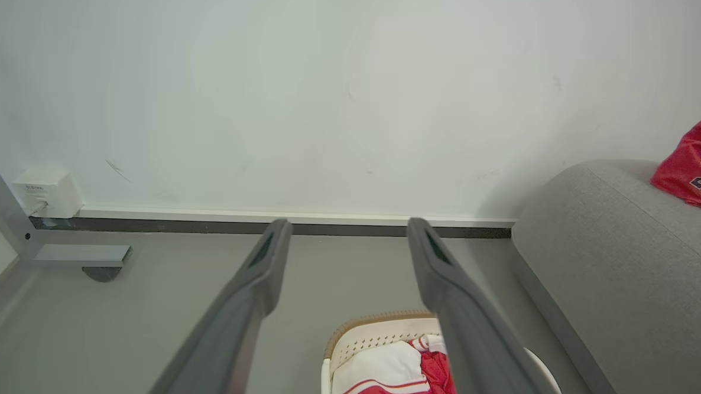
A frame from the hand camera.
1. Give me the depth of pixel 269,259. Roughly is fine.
0.09 m
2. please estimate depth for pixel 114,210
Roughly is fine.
0.63 m
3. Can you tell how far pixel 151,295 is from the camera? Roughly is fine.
0.55 m
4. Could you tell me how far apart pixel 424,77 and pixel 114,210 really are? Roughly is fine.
0.73 m
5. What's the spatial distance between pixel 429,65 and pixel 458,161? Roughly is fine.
0.24 m
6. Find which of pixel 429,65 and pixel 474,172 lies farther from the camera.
pixel 474,172
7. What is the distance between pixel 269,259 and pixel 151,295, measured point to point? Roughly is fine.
0.63 m
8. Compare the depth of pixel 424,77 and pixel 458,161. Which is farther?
pixel 458,161
